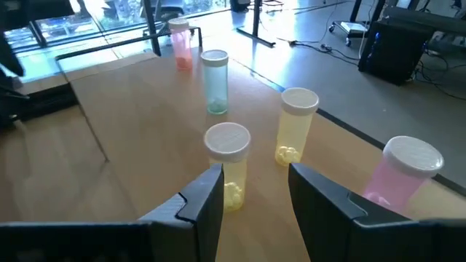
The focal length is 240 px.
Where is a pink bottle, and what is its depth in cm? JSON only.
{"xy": [178, 24], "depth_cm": 29.5}
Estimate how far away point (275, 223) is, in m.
0.17
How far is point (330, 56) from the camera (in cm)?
277.2
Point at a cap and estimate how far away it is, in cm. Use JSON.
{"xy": [227, 137], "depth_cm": 13.8}
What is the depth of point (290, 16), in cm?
393.4
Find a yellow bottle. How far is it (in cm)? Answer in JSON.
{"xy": [300, 99], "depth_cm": 16.5}
